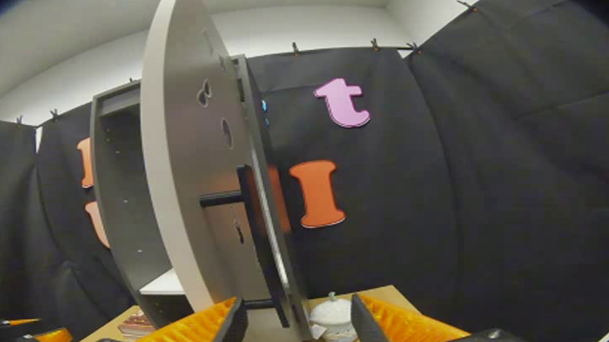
**Measure the straight-line distance from the surface at 128,223 to the surface at 372,50.**
Around 1230 mm.

**Which is further into the scene, the surface at 472,128 or the surface at 315,9?**
The surface at 315,9.

**Which sits in front relative to the camera, the surface at 368,50 or the surface at 128,223?**
The surface at 128,223.

**Estimate the camera's range to the surface at 389,198.**
Around 1020 mm.

**What's the depth to the surface at 372,50?**
Around 1108 mm.

**the depth at the surface at 369,129?**
Around 1059 mm.

